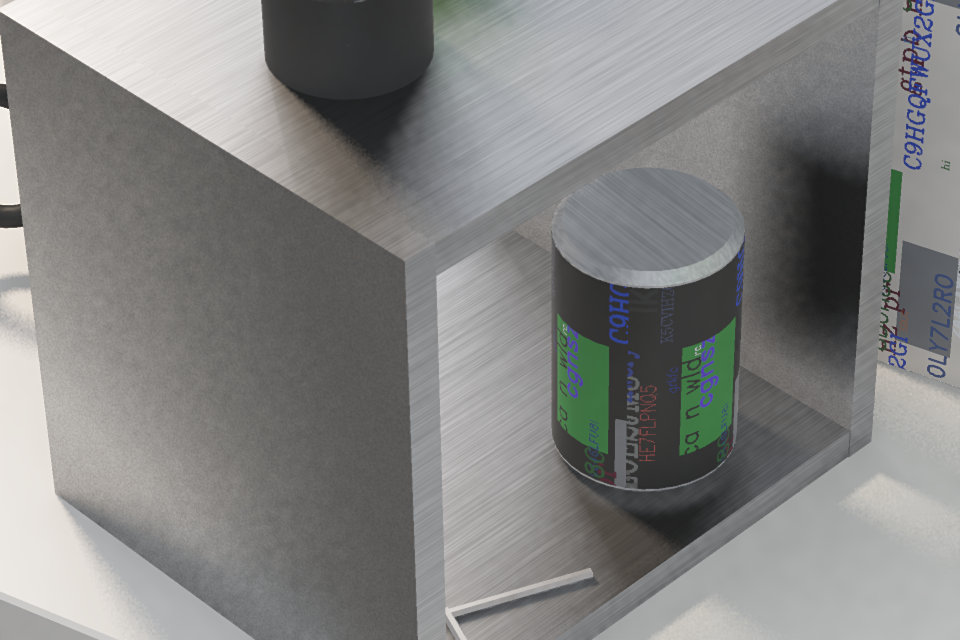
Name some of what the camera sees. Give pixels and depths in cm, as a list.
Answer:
- hex key [510,598]: 133.0 cm

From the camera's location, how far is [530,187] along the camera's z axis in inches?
46.26

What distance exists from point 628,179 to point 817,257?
0.269 ft

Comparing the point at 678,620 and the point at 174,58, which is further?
the point at 678,620

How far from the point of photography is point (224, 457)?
1.290 metres

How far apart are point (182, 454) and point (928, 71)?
326 millimetres

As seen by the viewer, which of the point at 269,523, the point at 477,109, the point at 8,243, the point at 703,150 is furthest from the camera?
the point at 8,243

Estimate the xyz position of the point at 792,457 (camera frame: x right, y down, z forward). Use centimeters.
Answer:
(12.4, 5.5, 139.6)

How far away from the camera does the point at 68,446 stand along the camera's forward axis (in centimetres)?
137.9

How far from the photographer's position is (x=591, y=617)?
4.358ft

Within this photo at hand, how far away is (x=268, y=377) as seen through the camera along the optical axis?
124.0cm

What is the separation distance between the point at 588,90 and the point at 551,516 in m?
0.219

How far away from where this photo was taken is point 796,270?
4.548ft

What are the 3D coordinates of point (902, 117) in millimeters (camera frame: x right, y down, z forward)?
(167, -80, 1384)

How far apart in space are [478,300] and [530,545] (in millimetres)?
155

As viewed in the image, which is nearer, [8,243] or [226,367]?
[226,367]

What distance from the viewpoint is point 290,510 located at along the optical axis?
127.2 centimetres

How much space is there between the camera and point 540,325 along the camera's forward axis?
146.4cm
